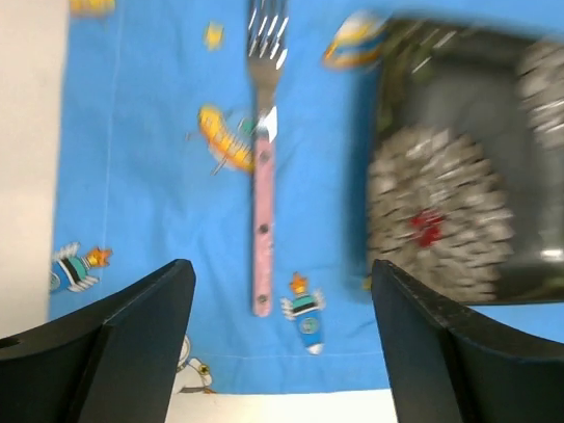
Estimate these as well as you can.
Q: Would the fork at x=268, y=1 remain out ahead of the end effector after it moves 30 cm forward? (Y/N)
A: N
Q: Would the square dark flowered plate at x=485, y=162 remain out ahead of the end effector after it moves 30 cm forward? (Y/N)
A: N
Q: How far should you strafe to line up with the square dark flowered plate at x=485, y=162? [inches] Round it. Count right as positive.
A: 6
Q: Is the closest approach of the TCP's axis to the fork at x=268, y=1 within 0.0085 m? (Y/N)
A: N
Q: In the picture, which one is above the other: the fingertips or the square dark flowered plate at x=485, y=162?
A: the square dark flowered plate at x=485, y=162
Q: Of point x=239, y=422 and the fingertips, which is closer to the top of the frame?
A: the fingertips
